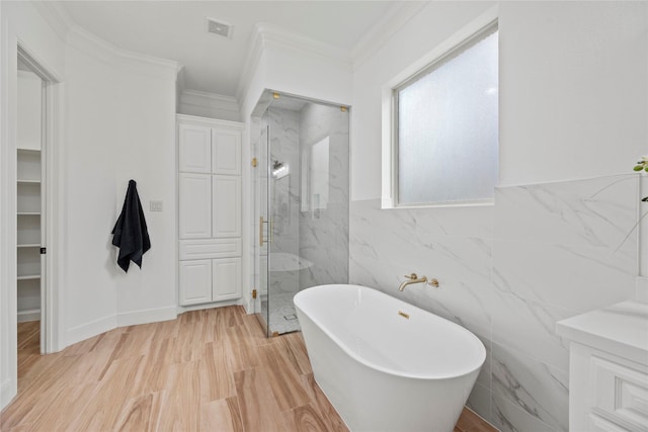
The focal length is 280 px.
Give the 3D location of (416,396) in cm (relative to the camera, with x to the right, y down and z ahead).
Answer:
(36, 71, 110)

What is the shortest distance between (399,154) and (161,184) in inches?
95.4

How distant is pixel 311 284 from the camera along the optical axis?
285 centimetres

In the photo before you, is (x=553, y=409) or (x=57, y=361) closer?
(x=553, y=409)

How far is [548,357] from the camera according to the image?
4.07 feet

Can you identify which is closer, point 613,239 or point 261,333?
point 613,239

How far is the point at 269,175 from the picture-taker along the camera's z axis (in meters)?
2.71

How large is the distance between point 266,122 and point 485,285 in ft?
7.43

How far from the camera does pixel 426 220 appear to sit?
6.18 feet

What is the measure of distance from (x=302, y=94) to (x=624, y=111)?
217cm

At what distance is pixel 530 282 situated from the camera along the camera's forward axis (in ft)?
4.28

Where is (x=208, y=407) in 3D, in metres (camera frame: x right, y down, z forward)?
(-0.68, 1.12, 1.63)

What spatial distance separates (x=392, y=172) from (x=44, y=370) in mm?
3002

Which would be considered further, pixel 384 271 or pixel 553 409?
pixel 384 271

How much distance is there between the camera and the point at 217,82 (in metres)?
3.36

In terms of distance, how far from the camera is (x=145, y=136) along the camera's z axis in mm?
2867

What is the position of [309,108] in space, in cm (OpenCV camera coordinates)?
(-14, -105, 274)

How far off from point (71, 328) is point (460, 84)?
3.59 meters

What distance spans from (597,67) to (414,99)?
1220 mm

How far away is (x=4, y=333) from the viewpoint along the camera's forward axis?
162cm

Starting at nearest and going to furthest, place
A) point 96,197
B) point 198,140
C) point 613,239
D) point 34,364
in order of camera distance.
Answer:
1. point 613,239
2. point 34,364
3. point 96,197
4. point 198,140

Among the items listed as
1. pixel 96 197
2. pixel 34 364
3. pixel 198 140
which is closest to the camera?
pixel 34 364

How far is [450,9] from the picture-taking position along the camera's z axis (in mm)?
1726
